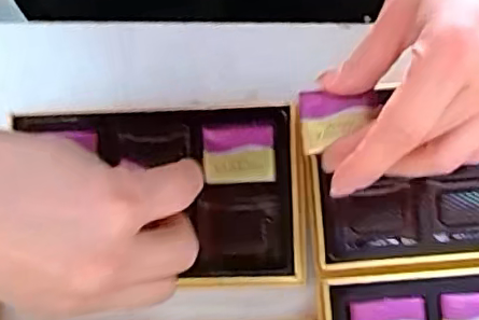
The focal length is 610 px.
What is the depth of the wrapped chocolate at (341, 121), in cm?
30.5
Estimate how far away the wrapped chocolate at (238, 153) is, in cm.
34.0
